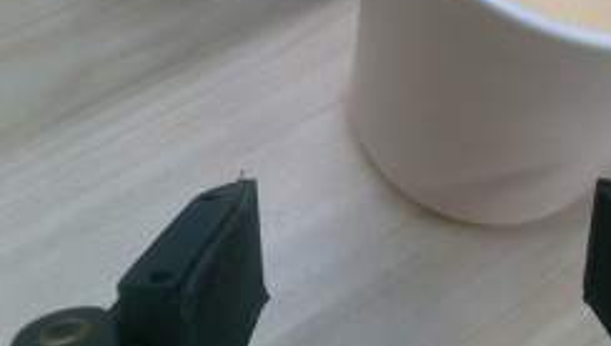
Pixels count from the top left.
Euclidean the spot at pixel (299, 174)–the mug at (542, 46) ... 9.9 cm
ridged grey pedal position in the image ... No ridged grey pedal visible
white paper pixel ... No white paper in this image
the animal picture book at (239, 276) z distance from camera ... No animal picture book in view
